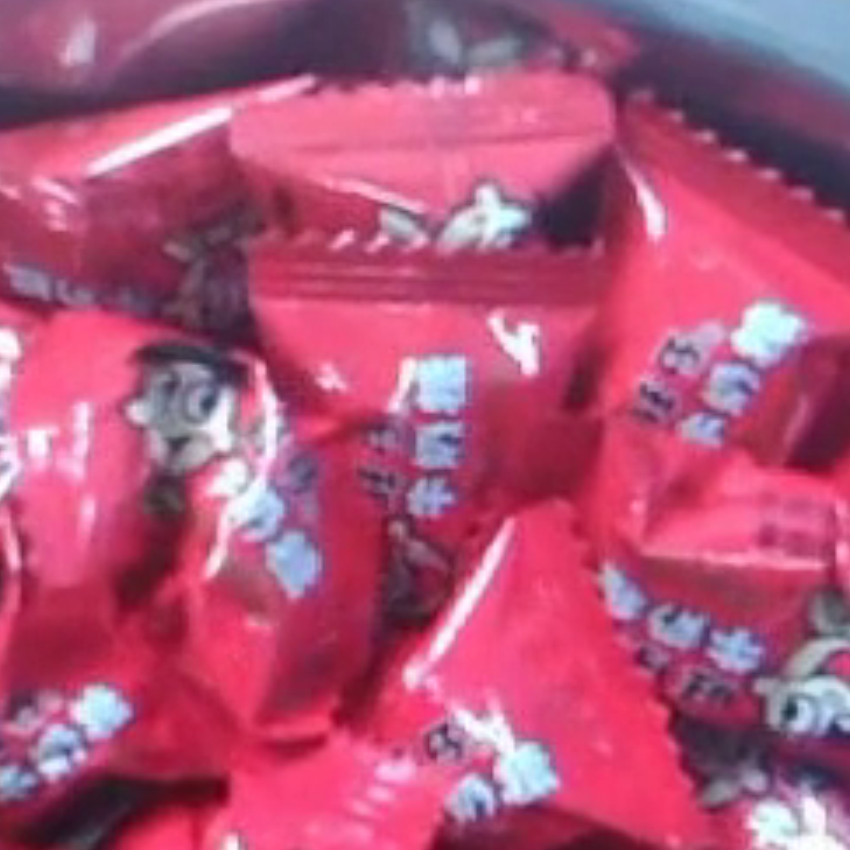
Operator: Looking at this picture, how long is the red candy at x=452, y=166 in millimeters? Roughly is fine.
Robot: 29 mm
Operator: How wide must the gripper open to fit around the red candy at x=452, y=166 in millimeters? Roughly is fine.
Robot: 13 mm
